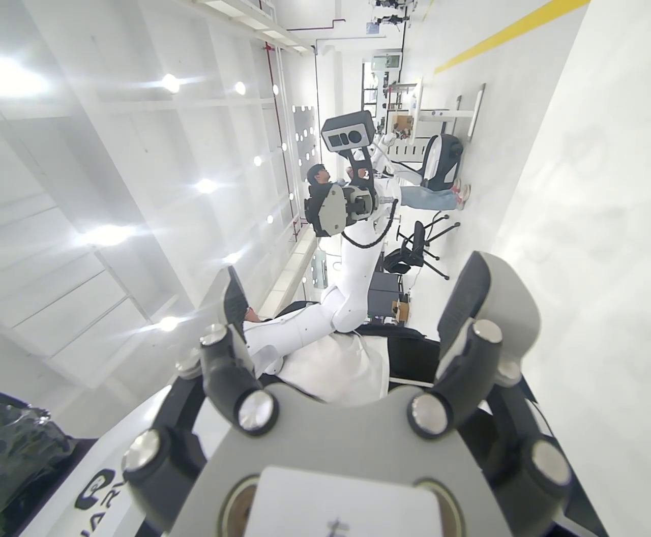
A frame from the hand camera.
In this image, the depth of the spot at (405, 312) is roughly 4.86 m.
Looking through the camera, the spot at (535, 40) is about 1.42 m away.
Straight-line distance, the spot at (352, 66) to the spot at (405, 312): 6.32 m.
Straight-line distance, the spot at (126, 324) to the spot at (140, 342): 0.35 m.
Of the spot at (352, 66) and the spot at (126, 324), nearest the camera position is the spot at (126, 324).
Measured in 3D, the distance from the spot at (131, 63) to the spot at (535, 40) is 4.48 m.
